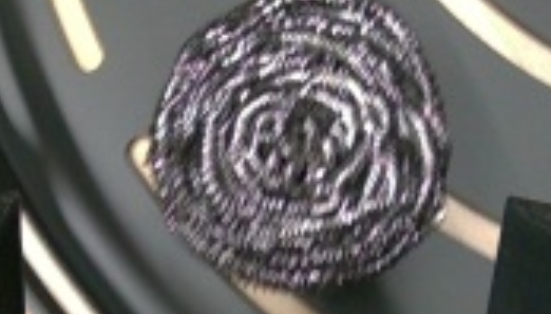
depth from camera for point <410, 137>
A) 13 cm
B) 64 cm
C) 22 cm
D) 38 cm
A
How far from point <7, 296> is point <144, 191>?
A) 14 cm
B) 8 cm
B
please estimate depth for point <536, 90>
A) 2 cm
B) 8 cm
C) 4 cm
D) 17 cm
D
Is point <527, 122> nearer the camera than point <7, 296> is?
A) Yes
B) No
B
How far from the camera would you say point <144, 191> is?
A) 17 cm
B) 46 cm
C) 28 cm
D) 77 cm
A
